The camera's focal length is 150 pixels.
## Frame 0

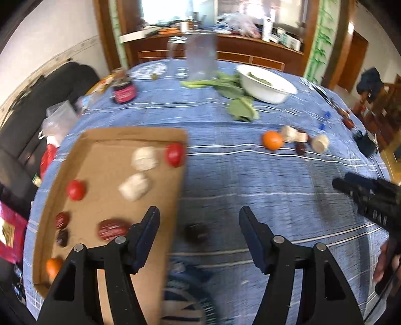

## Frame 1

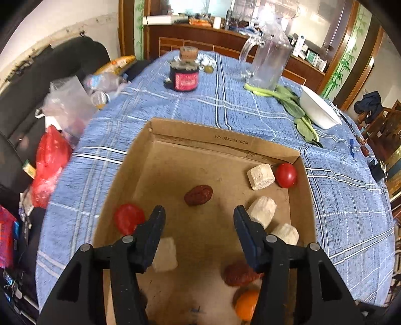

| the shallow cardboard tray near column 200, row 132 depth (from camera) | 7.0 in |
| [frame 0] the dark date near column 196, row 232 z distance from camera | 6.1 in |
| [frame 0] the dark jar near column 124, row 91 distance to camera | 11.8 in |
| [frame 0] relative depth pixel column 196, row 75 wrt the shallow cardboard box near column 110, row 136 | 4.6 in |
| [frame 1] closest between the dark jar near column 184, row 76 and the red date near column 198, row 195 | the red date |
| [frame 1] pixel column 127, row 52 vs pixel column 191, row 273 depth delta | 31.2 in |
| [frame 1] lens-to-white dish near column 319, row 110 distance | 10.0 in |
